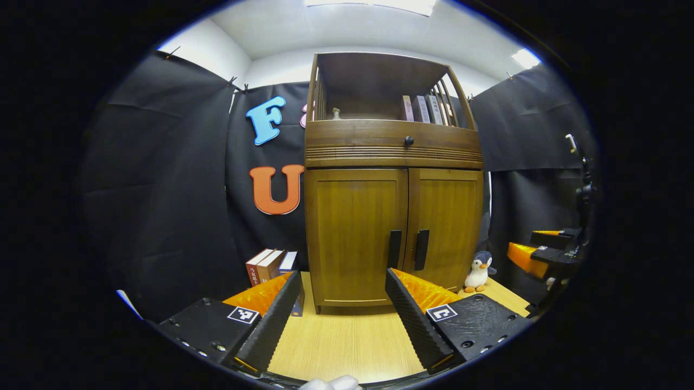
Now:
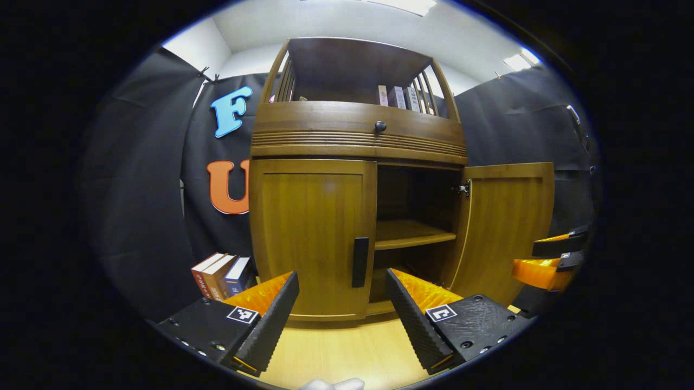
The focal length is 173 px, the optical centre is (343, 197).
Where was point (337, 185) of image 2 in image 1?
[377, 190]
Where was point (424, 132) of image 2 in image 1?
[445, 142]
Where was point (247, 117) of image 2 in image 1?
[284, 126]
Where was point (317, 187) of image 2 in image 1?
[361, 192]
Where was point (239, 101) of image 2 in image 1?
[274, 110]
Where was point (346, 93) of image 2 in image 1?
[373, 103]
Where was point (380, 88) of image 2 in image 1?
[405, 98]
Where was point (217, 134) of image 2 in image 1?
[256, 142]
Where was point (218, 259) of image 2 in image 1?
[269, 253]
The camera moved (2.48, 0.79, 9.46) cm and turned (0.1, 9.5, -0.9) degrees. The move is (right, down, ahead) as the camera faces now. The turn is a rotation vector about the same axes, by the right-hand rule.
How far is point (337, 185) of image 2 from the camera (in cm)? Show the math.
Same point in image 1: (377, 190)
Lens distortion: small
Without the rotation = (377, 190) rotated by (-0.1, -9.5, 0.9) degrees = (348, 191)
Parallax in x = 348 - 337 = 11 px
Pixels from centre = 348 - 343 = 5 px
Depth = (focal length * move right - pixels from centre * move ahead) / parallax = (173 * 2.48 - 5 * 9.46) / 11 = (429.04 - 47.3) / 11 = 381.74 / 11 = 34.7 cm
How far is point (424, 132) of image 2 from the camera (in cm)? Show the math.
Same point in image 1: (445, 142)
Lens distortion: too large to triangulate
Depth by eye ~ 36.9 cm
